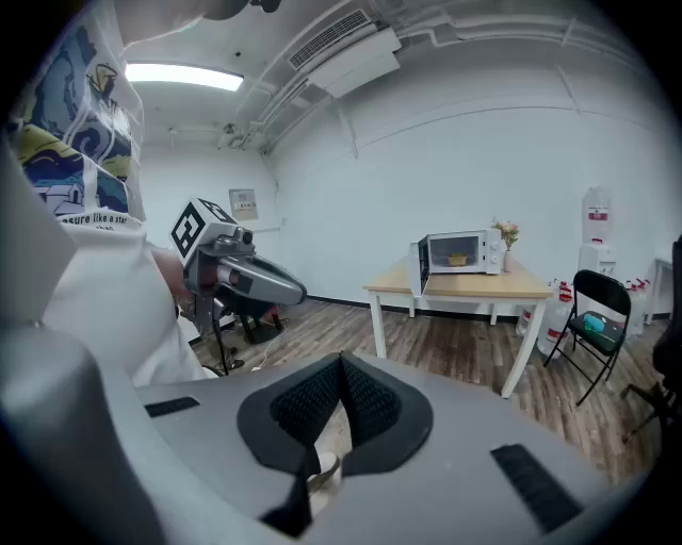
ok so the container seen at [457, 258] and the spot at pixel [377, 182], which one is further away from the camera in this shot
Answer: spot at pixel [377, 182]
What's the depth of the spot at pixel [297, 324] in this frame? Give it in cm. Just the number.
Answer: 215.9
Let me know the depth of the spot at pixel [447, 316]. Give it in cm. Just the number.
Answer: 163.2
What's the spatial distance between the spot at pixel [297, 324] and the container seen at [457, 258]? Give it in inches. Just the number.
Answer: 80.0
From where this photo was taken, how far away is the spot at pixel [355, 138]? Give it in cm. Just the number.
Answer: 170.7
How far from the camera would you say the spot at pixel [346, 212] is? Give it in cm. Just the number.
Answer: 208.4
